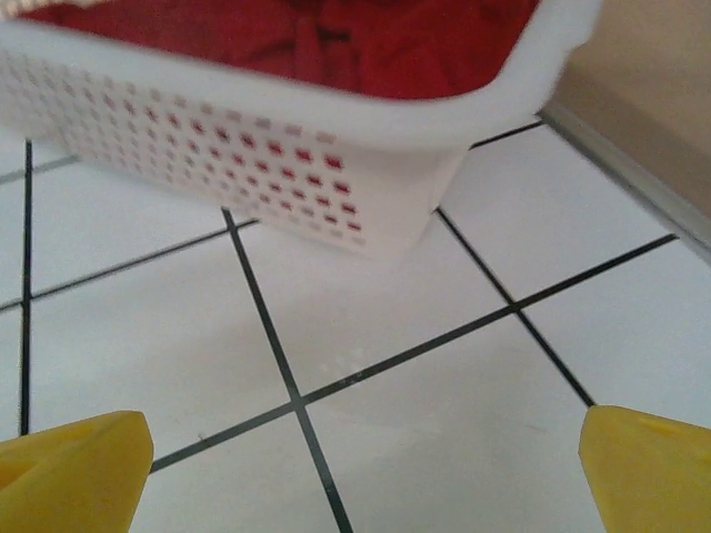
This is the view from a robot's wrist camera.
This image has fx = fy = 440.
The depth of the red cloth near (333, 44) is 23.9 centimetres.
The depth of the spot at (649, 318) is 18.4 centimetres.
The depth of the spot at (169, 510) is 14.8 centimetres.
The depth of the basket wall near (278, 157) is 14.6 centimetres.
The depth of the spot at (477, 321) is 18.7 centimetres.
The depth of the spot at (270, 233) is 22.1 centimetres.
